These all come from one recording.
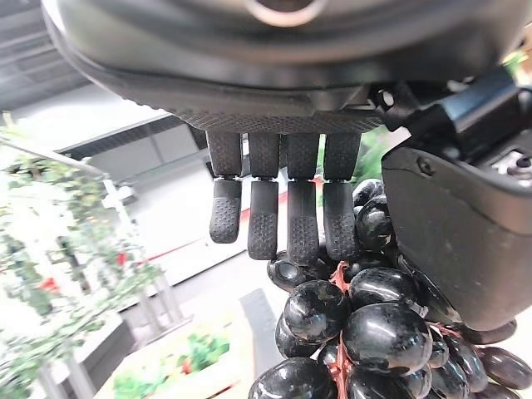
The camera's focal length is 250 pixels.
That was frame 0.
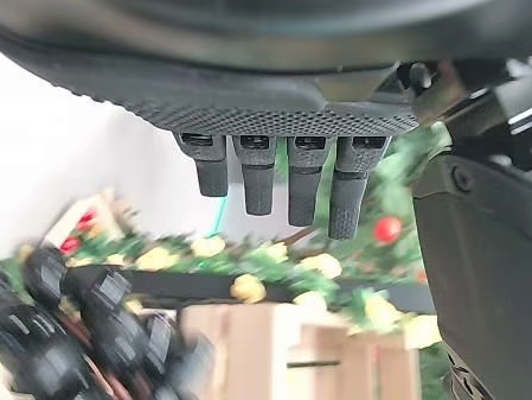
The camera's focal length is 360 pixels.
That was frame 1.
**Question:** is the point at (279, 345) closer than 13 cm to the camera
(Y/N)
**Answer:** N

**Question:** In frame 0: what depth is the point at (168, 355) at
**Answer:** It's about 84.0 cm away.

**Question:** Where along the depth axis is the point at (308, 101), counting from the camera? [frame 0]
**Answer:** Its depth is about 5.9 cm.

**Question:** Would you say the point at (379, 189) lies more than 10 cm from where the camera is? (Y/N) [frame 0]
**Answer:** Y

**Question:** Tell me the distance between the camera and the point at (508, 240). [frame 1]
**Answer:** It's 6.0 cm away.

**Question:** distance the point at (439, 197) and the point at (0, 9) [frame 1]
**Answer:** 7.9 cm or so.

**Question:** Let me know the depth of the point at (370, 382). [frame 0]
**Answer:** Roughly 8.0 cm from the viewpoint.

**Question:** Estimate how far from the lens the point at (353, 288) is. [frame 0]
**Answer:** Around 9.9 cm.

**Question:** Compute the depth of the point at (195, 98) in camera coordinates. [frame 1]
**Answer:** Maybe 6.6 cm.

